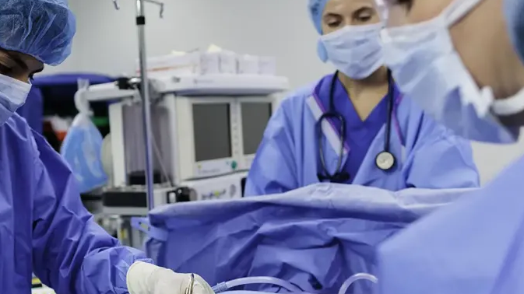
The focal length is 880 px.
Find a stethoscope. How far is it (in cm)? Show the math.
Pixel: (342, 134)
Opposite edges: (327, 181), (391, 72)
Size in pixels = √((391 − 327)² + (181 − 72)²) = 126 px
Physical size ≈ 25.4 cm
Depth = focal length × physical size ÷ size in pixels = 880 × 25.4 ÷ 126 = 177.4 cm
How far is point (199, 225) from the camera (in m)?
1.68
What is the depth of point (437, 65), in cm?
84.8
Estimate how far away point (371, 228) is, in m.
1.54
